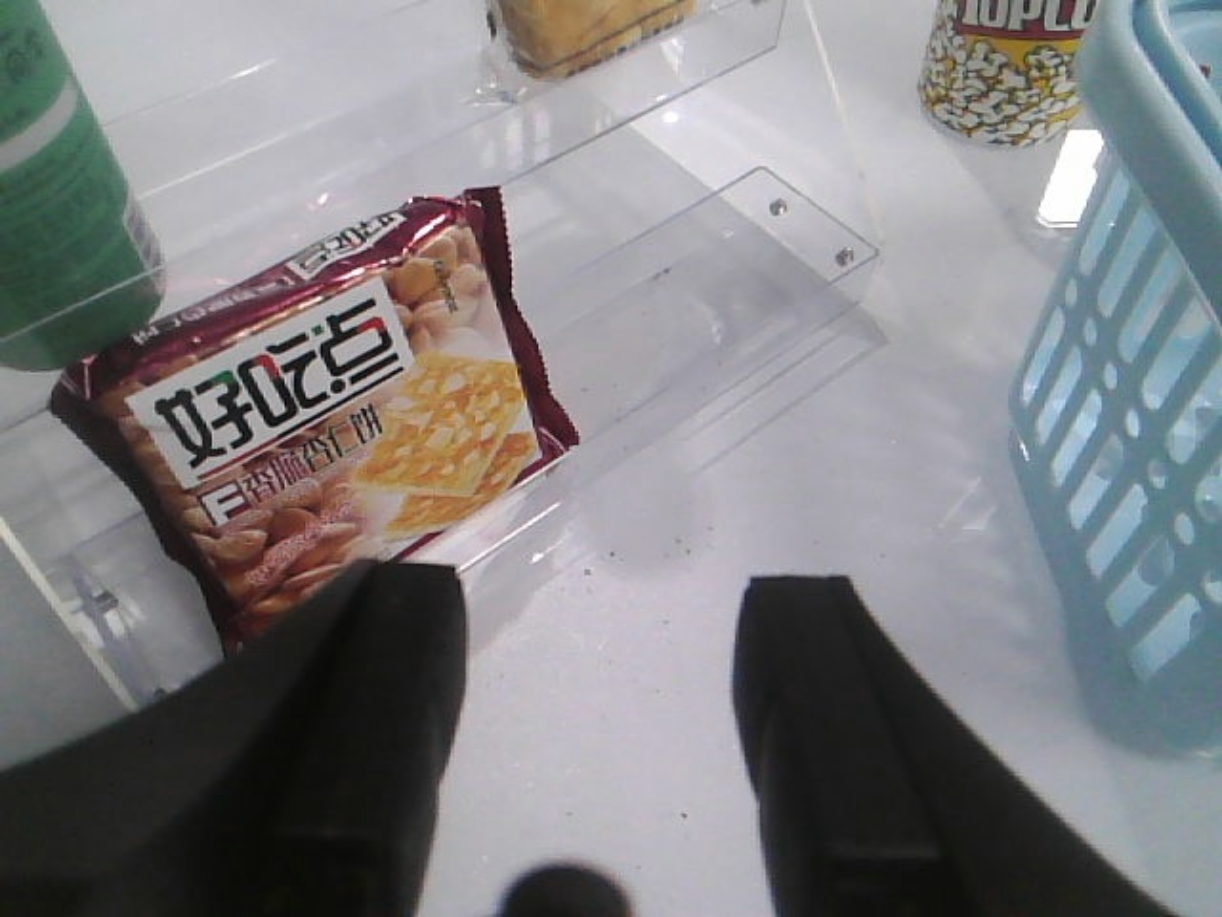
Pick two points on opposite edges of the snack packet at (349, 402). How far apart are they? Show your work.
Physical size: about 13.3 cm
Endpoints: (147, 510), (518, 313)
Size in pixels = sqrt((518 - 147)^2 + (510 - 313)^2) = 420 px
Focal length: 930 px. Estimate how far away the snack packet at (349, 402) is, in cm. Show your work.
Distance from the camera = focal length * physical size / size in pixels = 930 * 13.3 / 420 = 29.4 cm
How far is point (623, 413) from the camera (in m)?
0.41
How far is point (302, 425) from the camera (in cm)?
29.1
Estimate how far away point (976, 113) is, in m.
0.51
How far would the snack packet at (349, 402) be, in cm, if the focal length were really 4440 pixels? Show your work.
Distance from the camera = focal length * physical size / size in pixels = 4440 * 13.3 / 420 = 140.6 cm
